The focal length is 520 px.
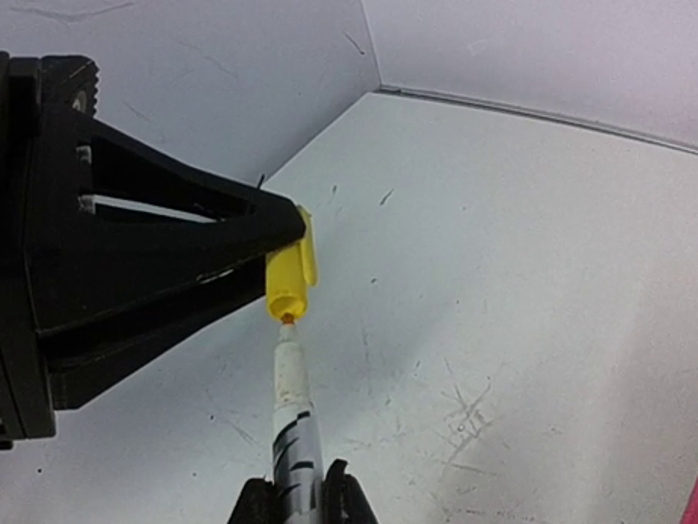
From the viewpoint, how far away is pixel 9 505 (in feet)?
1.155

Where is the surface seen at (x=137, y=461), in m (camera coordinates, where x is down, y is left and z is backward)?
(0.160, 0.165, -0.370)

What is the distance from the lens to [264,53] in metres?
0.570

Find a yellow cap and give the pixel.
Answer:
(289,274)

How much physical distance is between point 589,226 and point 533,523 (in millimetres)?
264

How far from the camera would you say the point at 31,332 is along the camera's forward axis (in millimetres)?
92

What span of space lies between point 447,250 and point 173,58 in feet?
1.092

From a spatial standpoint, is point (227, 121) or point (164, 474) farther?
point (227, 121)

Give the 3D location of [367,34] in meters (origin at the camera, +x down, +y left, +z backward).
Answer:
(-0.318, -0.030, -0.685)

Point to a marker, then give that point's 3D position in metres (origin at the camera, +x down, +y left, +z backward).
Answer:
(294, 441), at (0.036, 0.011, -0.101)

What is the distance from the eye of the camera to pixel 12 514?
346mm

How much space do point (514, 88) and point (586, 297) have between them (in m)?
0.331

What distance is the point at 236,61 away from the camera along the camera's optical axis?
54.5 cm

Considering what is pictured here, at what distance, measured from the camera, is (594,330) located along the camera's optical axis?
0.361 m

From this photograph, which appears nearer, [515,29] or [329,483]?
[329,483]

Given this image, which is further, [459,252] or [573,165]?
[573,165]

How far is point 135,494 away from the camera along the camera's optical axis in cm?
34.8

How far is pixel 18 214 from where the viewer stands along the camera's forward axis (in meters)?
0.092

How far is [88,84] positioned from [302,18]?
47.0 centimetres
